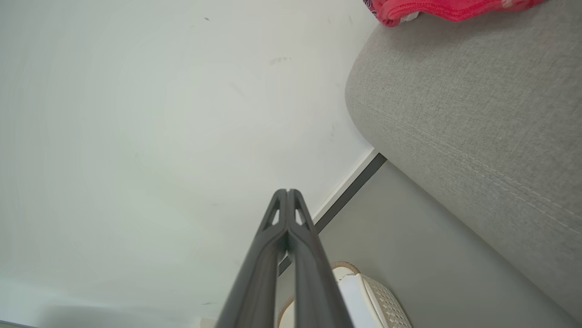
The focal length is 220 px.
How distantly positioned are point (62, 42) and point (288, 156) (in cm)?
54.3

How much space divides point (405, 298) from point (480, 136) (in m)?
0.441

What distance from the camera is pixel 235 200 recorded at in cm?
67.8

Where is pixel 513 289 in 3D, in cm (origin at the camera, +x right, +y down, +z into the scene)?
(37.2, 17.9, 33.8)

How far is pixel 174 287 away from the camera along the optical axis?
83.5cm

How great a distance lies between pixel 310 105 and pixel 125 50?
419mm

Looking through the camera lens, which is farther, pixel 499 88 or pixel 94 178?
pixel 94 178

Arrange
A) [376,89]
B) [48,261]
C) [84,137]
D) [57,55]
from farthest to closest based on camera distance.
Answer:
[48,261] > [84,137] > [57,55] > [376,89]

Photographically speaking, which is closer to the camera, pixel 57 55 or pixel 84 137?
pixel 57 55

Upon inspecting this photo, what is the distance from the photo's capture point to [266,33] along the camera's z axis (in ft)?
1.543

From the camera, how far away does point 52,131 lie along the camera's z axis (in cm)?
49.0

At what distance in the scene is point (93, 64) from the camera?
17.36 inches

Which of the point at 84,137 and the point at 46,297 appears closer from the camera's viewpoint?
the point at 84,137

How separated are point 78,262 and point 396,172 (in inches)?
41.28

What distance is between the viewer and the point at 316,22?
47.5 cm

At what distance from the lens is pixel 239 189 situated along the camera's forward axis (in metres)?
0.662

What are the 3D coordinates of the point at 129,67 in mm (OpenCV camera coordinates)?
(-339, -241, 457)

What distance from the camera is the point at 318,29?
48.3 cm

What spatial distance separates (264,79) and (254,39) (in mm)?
81

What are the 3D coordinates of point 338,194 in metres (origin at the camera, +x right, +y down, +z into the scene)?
(0.161, 0.045, 0.723)

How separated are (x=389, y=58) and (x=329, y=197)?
0.491 metres

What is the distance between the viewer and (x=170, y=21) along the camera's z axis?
430 mm

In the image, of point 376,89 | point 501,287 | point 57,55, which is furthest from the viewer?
point 57,55
